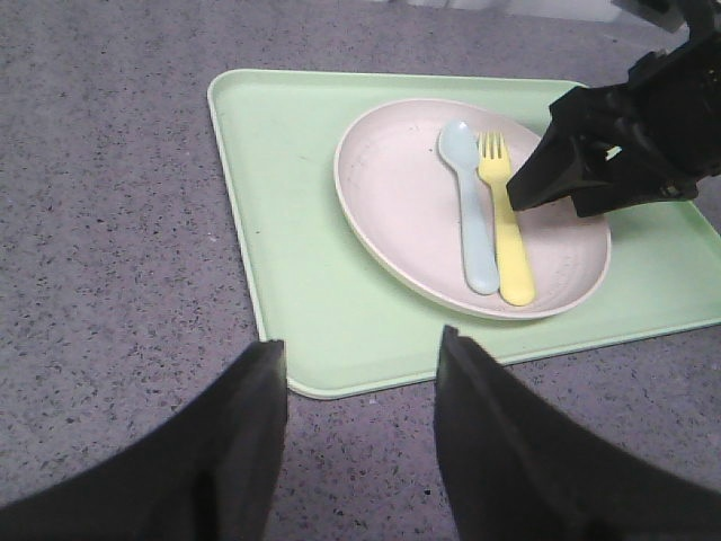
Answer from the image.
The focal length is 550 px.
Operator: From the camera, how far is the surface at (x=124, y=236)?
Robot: 12.7 in, roughly.
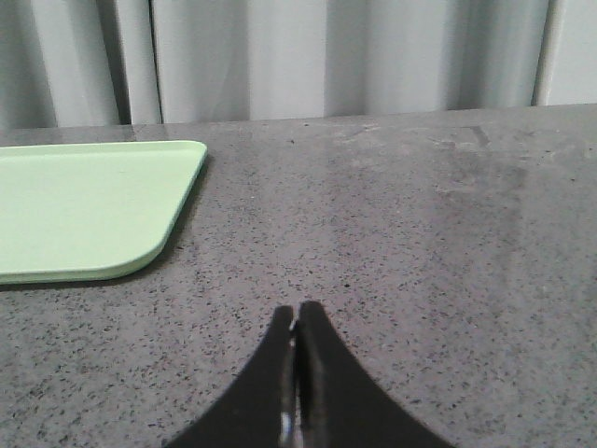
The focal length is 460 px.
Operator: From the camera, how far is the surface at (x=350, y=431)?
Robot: 2.5 in, roughly.
